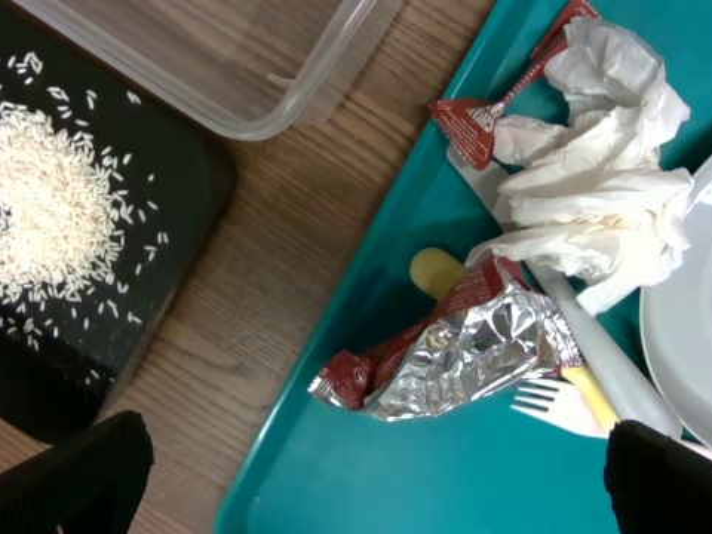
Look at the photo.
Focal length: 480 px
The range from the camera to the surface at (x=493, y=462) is 10.3 inches.
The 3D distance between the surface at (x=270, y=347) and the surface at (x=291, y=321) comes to 0.8 inches.
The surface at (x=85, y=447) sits 3.1 inches from the camera.
